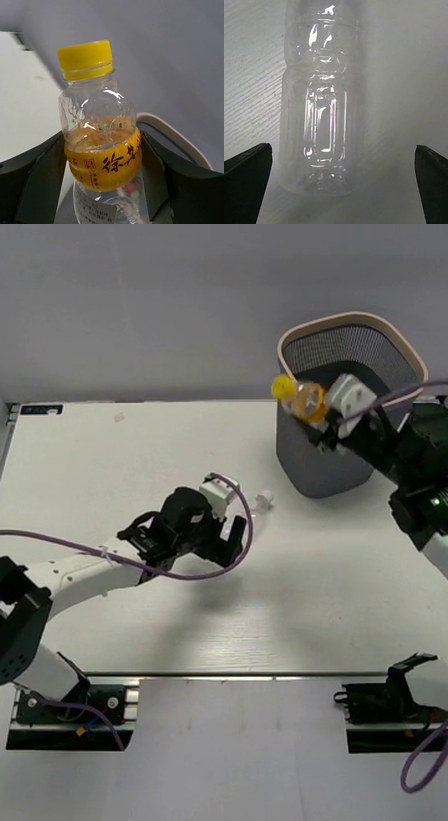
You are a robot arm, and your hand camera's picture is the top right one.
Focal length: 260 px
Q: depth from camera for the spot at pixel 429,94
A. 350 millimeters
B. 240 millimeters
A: B. 240 millimeters
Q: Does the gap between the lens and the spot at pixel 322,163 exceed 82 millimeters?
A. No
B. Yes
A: B. Yes
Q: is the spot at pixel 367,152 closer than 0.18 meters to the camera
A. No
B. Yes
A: A. No
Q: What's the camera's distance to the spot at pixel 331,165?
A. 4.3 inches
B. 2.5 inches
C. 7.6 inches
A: C. 7.6 inches
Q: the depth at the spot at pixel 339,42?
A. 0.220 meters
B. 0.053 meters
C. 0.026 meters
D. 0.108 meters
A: A. 0.220 meters
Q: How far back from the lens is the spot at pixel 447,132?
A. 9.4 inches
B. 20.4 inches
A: A. 9.4 inches
